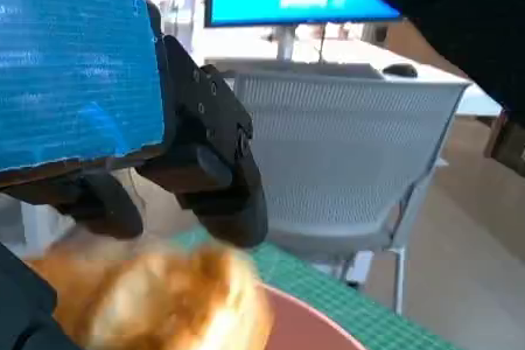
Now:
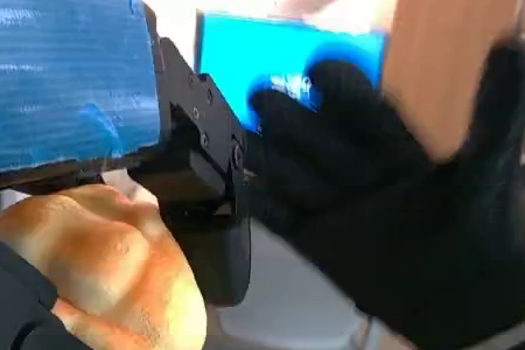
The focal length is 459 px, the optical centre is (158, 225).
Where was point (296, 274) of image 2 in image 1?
[329, 158]
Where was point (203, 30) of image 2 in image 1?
out of view
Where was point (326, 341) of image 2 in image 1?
[358, 226]
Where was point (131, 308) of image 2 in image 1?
moved
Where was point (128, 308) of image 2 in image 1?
moved
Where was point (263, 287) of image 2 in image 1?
[293, 174]
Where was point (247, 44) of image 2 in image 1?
out of view
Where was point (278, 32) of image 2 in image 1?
out of view
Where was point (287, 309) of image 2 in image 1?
[318, 195]
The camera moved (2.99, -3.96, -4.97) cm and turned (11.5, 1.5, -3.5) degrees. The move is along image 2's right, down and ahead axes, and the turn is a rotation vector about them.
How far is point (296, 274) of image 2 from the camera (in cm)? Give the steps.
Match in image 1: (329, 158)
Lens distortion: small
With the camera's turn undone = (329, 158) rotated by (-11.5, -1.5, 3.5) degrees = (315, 261)
Disparity in x = 315 - 296 = 19 px
Pixels from centre = 315 - 158 = 157 px
Depth = (focal length * move right - pixels from centre * move ahead) / disparity = (459 * 2.99 - 157 * (-4.97)) / 19 = (1372.41 - (-780.29)) / 19 = 2152.7 / 19 = 113.3 cm
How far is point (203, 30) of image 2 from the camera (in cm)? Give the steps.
Match in image 1: out of view, so can't triangulate
Estimated depth ≈ 116.6 cm
